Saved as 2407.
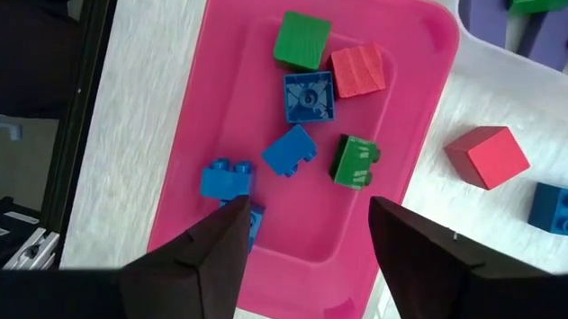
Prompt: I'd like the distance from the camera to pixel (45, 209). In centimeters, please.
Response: About 24.8cm.

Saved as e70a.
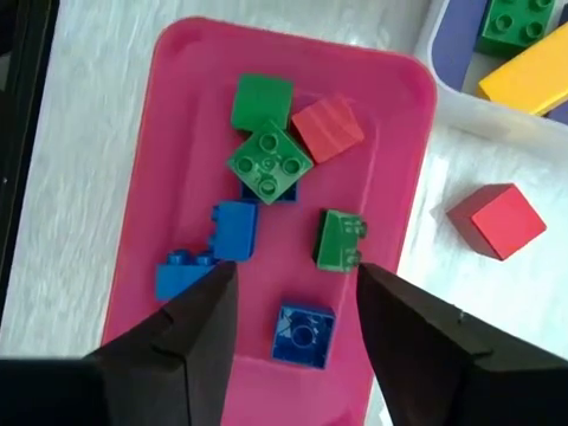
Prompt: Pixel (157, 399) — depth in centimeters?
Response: About 4.6cm.

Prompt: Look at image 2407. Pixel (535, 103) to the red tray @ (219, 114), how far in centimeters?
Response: About 22.6cm.

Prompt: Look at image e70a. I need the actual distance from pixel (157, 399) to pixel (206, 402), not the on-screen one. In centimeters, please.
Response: About 2.6cm.

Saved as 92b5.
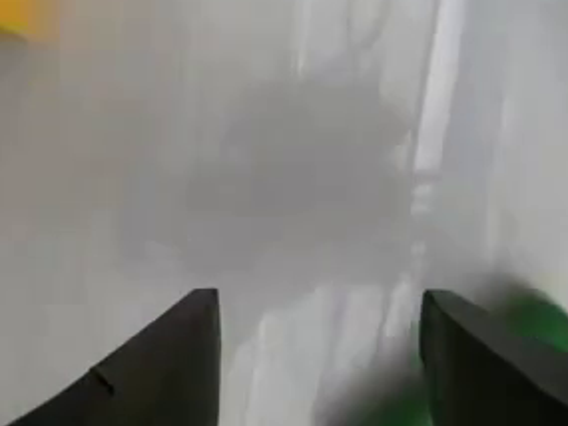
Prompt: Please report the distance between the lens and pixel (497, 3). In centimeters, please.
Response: About 17.7cm.

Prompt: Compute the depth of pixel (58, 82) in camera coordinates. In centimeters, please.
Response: About 17.8cm.

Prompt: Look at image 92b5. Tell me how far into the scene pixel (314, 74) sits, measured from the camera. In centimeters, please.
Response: About 17.9cm.

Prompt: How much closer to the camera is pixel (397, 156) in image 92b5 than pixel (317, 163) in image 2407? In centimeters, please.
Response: 4.3cm.

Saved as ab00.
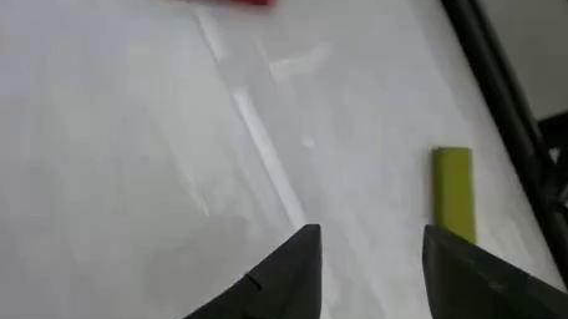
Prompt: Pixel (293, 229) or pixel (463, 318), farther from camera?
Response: Pixel (293, 229).

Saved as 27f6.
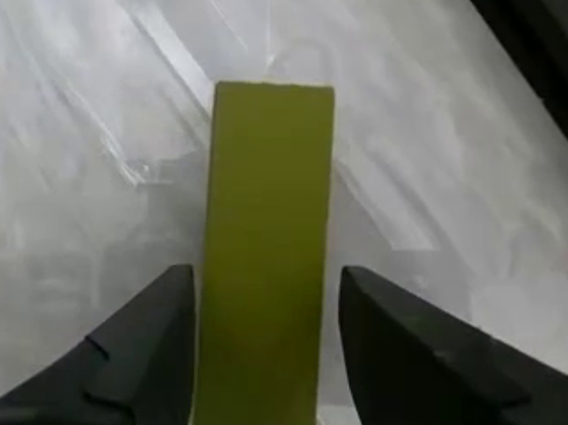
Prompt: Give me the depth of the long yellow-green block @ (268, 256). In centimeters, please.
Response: About 11.2cm.

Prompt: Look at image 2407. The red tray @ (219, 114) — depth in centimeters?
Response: About 21.5cm.

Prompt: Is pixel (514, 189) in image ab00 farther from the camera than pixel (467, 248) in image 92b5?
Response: Yep.

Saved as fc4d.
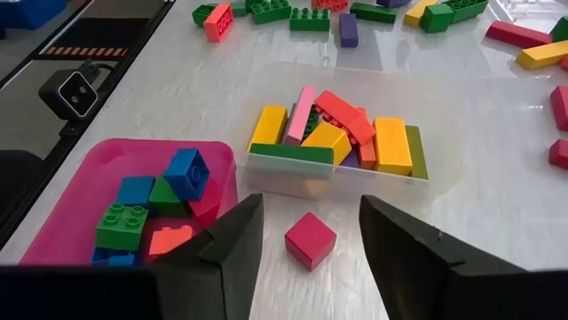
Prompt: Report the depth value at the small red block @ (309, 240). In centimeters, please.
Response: About 22.9cm.

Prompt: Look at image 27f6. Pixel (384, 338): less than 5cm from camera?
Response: Nope.

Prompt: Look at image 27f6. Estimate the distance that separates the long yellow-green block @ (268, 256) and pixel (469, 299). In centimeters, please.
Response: About 5.7cm.

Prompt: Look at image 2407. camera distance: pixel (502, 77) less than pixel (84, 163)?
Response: Yep.

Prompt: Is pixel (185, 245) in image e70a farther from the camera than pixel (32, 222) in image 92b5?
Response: Yep.

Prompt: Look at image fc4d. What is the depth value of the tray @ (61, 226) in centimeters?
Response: About 21.5cm.

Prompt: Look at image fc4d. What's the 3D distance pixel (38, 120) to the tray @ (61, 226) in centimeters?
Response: About 155.4cm.

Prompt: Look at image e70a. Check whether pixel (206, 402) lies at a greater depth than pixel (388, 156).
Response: Nope.

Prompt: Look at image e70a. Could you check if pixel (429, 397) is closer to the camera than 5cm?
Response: Nope.

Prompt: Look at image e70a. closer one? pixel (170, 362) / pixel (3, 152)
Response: Pixel (170, 362).

